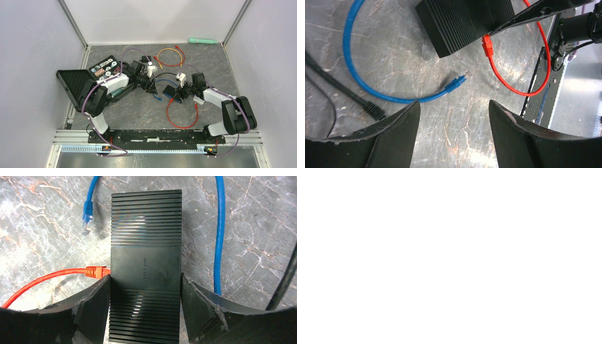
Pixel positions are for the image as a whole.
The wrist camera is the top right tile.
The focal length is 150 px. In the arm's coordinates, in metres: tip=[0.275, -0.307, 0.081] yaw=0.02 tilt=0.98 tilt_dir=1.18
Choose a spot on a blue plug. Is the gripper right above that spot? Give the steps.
Blue plug: at (455, 83)
Going straight down, the gripper lands at: (429, 97)
Error right in the image ≈ 0.036 m
Error up in the image ≈ 0.018 m
Image right, in the arm's axes = (cos(yaw), sin(yaw)) = (cos(0.02), sin(0.02)) = (1.000, 0.020)
Image up, in the arm's axes = (-sin(yaw), cos(yaw)) = (-0.020, 1.000)
Move = error right · image right + error up · image up = 0.036 · (1.000, 0.020) + 0.018 · (-0.020, 1.000) = (0.036, 0.019) m
Target = tip + move = (0.275, -0.307) + (0.036, 0.019) = (0.311, -0.288) m
Distance to move = √(0.036² + 0.019²) = 0.041 m
Lined up (within 0.02 m)? 0.041 ≥ 0.02, so no
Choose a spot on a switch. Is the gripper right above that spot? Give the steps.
Switch: at (462, 24)
Going straight down, the gripper lands at: (429, 97)
Error right in the image ≈ 0.028 m
Error up in the image ≈ 0.089 m
Image right, in the arm's axes = (cos(yaw), sin(yaw)) = (cos(0.02), sin(0.02)) = (1.000, 0.020)
Image up, in the arm's axes = (-sin(yaw), cos(yaw)) = (-0.020, 1.000)
Move = error right · image right + error up · image up = 0.028 · (1.000, 0.020) + 0.089 · (-0.020, 1.000) = (0.026, 0.090) m
Target = tip + move = (0.275, -0.307) + (0.026, 0.090) = (0.301, -0.217) m
Distance to move = √(0.026² + 0.090²) = 0.094 m
Lined up (within 0.02 m)? 0.094 ≥ 0.02, so no
